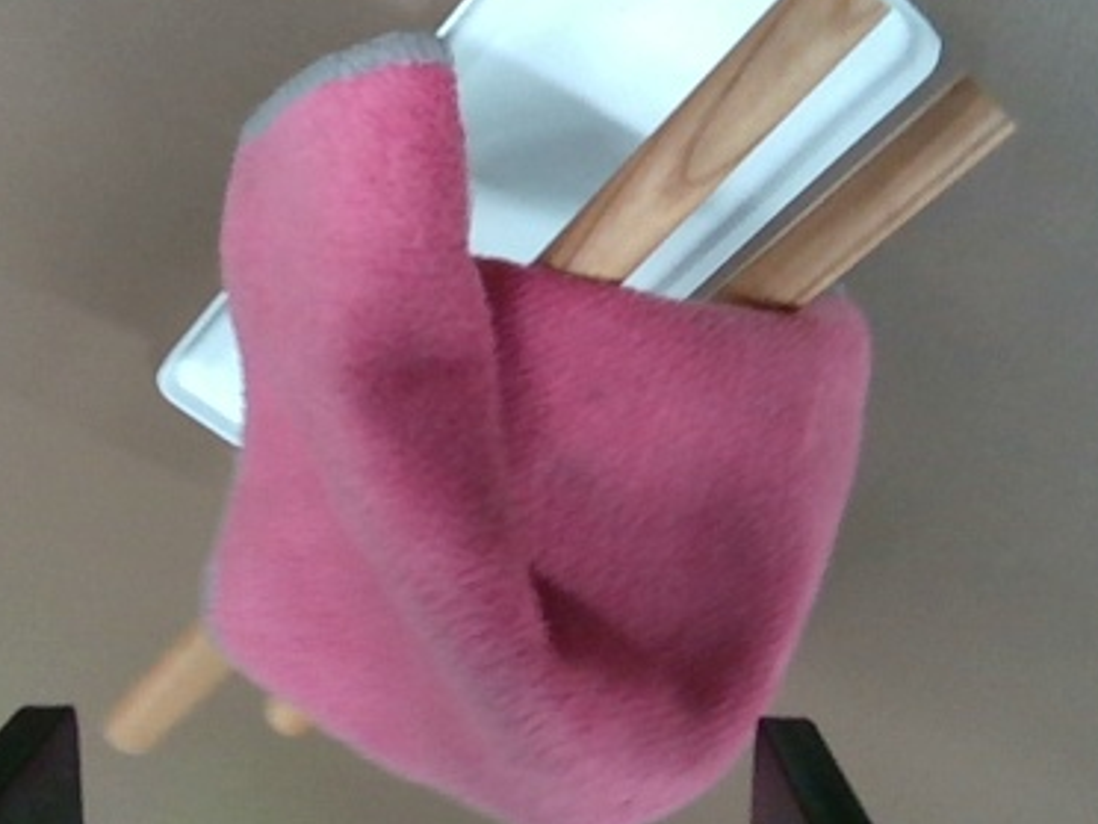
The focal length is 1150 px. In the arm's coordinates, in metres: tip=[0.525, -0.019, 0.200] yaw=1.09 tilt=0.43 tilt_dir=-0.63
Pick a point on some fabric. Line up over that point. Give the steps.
Fabric: pixel (535, 509)
Where the gripper would land: (435, 666)
Offset right in the picture ≈ 0.016 m
Offset up in the picture ≈ 0.013 m
Picture right, in the arm's axes = (cos(yaw), sin(yaw)) = (cos(1.09), sin(1.09)) = (0.462, 0.887)
Picture up, in the arm's axes = (-sin(yaw), cos(yaw)) = (-0.887, 0.462)
Move = offset right × picture right + offset up × picture up = 0.016 × (0.462, 0.887) + 0.013 × (-0.887, 0.462) = (-0.004, 0.020) m
Target = tip + move = (0.525, -0.019) + (-0.004, 0.020) = (0.521, 0.001) m
Length of the move = √((-0.004)² + 0.020²) = 0.02040 m
Lined up already (within 0.02 m)? 0.02040 ≥ 0.02, so no
